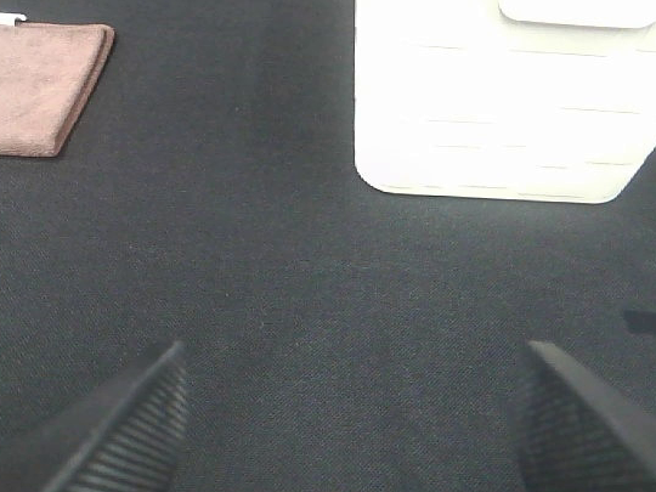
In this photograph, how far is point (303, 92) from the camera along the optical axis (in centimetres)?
55.2

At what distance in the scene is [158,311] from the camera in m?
0.410

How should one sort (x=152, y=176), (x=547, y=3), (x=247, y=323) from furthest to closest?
(x=152, y=176) > (x=247, y=323) > (x=547, y=3)

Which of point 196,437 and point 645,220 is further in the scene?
point 645,220

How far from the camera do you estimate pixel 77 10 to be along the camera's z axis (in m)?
0.603

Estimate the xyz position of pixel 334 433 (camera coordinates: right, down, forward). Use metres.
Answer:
(0.004, 0.112, 0.368)

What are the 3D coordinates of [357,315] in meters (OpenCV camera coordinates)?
(0.020, 0.047, 0.416)

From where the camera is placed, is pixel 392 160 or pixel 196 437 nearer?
pixel 196 437

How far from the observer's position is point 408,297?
427mm

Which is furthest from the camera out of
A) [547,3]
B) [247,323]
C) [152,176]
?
[152,176]

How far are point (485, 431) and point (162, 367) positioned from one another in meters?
0.306

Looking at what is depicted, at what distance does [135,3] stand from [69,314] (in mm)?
359

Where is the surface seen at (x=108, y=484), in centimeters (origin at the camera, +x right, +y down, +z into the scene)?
(-3.1, 3.3, 8.8)

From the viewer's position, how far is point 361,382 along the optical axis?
0.387m

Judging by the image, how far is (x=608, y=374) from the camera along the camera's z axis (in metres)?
0.400

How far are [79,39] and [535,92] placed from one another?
0.410 m

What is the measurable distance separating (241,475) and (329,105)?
325 millimetres

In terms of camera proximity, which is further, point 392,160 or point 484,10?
point 392,160

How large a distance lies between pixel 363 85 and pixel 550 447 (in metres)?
0.337

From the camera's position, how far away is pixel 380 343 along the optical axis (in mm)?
405

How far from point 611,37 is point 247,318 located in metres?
0.286

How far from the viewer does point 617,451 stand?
8.5 cm

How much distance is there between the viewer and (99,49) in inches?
21.97
